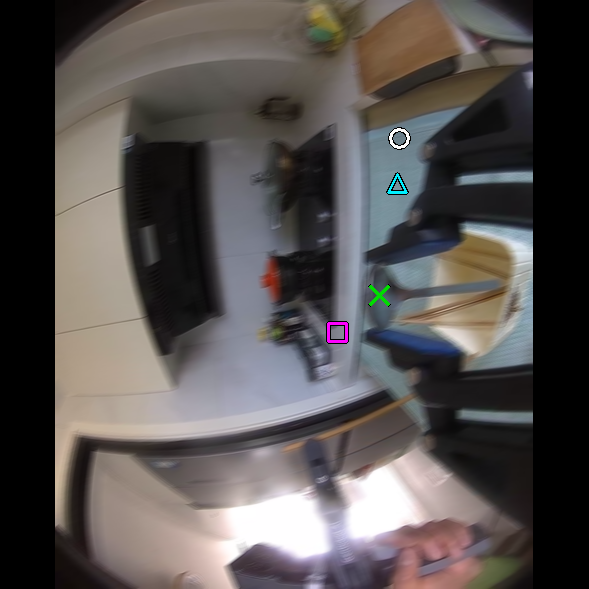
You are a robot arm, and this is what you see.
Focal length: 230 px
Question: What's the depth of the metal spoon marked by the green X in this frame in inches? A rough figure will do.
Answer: around 5 inches

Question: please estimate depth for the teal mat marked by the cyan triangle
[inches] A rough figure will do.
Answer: around 19 inches

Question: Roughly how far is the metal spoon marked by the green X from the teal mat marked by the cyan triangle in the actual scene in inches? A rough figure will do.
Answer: around 20 inches

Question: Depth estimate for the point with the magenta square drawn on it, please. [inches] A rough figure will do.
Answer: around 33 inches

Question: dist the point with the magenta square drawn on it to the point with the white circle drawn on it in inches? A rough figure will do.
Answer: around 27 inches

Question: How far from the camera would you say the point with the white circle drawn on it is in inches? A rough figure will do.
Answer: around 17 inches

